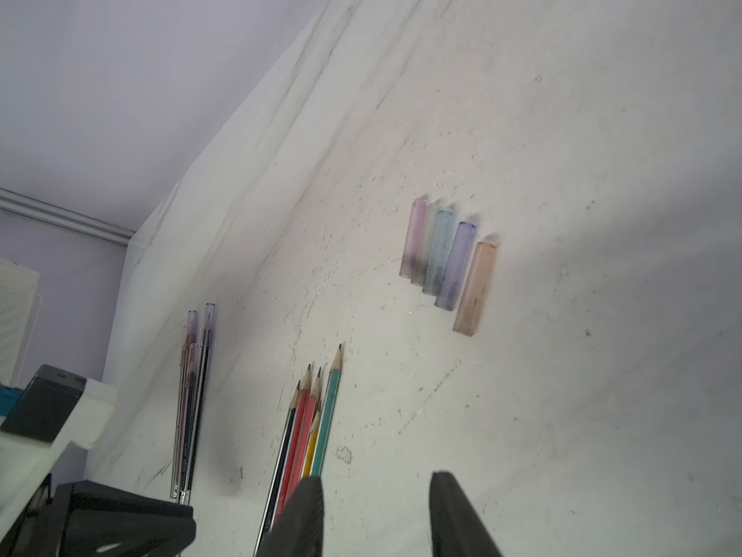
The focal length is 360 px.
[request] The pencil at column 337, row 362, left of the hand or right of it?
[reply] left
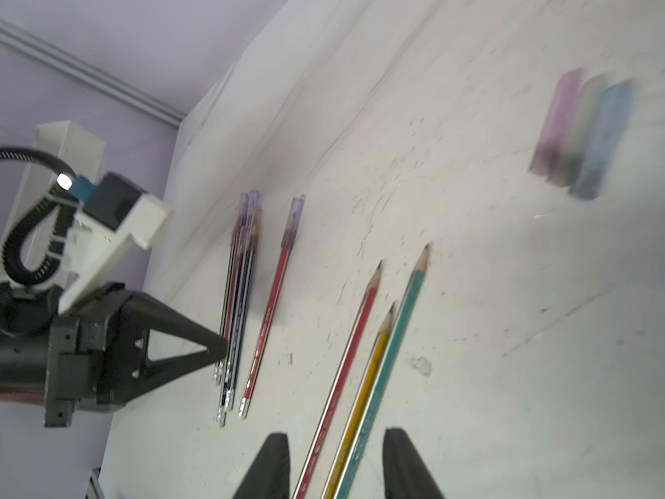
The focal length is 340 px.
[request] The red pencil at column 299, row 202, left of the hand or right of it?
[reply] left
